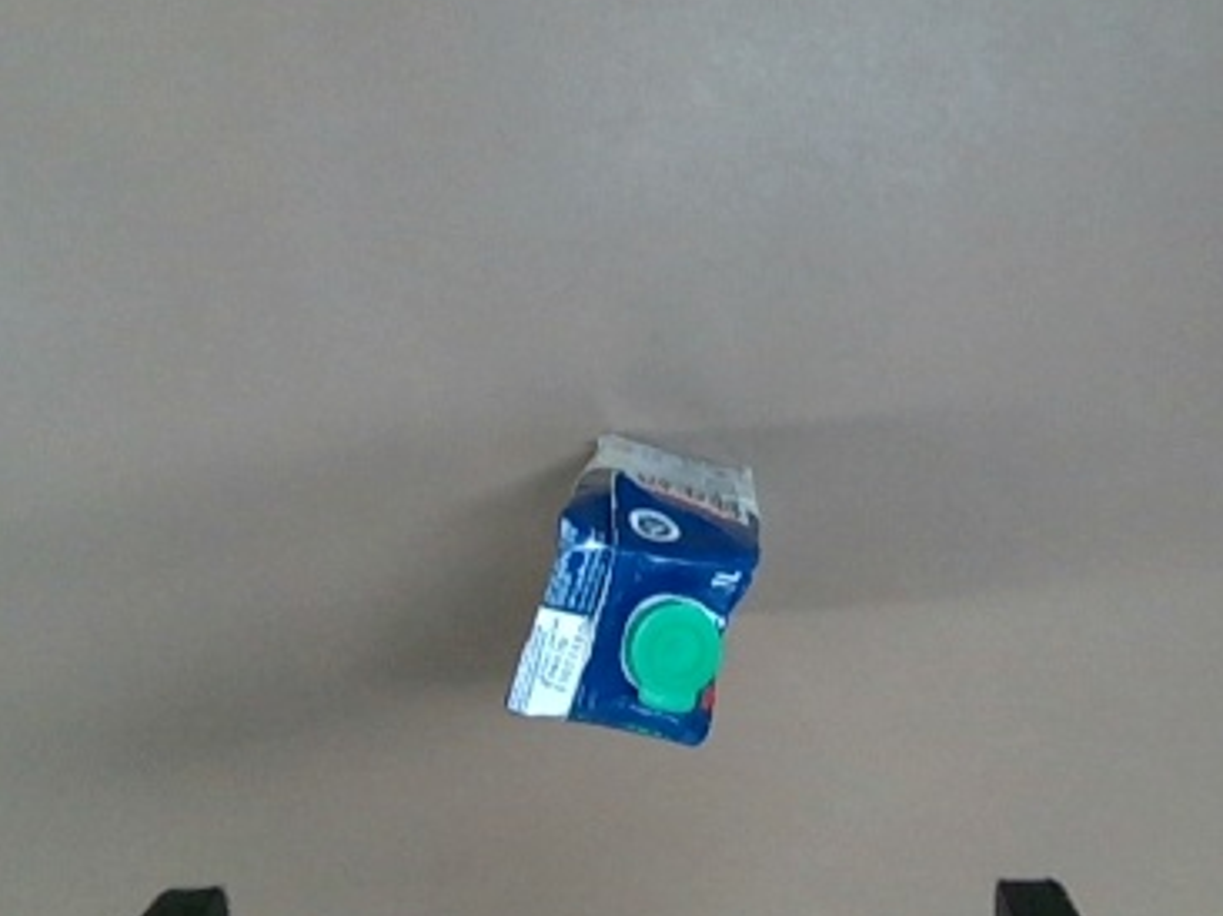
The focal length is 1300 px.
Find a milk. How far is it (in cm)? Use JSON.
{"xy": [643, 623], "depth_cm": 42.5}
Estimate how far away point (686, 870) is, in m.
0.653
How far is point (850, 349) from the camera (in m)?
0.614
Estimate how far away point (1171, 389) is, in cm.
62.1
